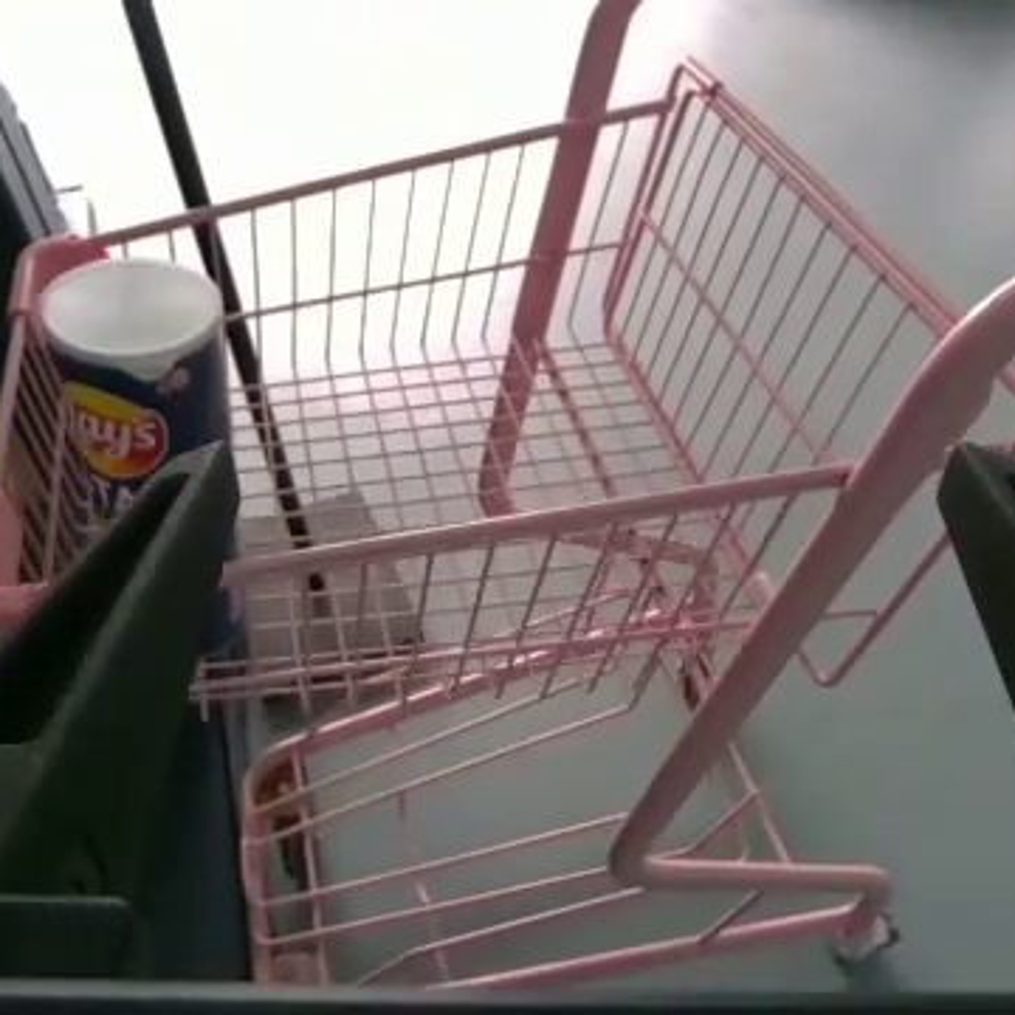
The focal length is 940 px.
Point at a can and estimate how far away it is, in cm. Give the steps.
Location: (131, 308)
Opposite edges: (68, 404), (223, 362)
Apparent span = sqrt((223 - 68)^2 + (404 - 362)^2) = 161 px
Physical span: about 6.4 cm
Depth = focal length * physical span / apparent span = 940 * 6.4 / 161 = 37.4 cm
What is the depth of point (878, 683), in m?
1.196
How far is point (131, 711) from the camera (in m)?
0.091
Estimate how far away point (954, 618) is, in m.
1.253
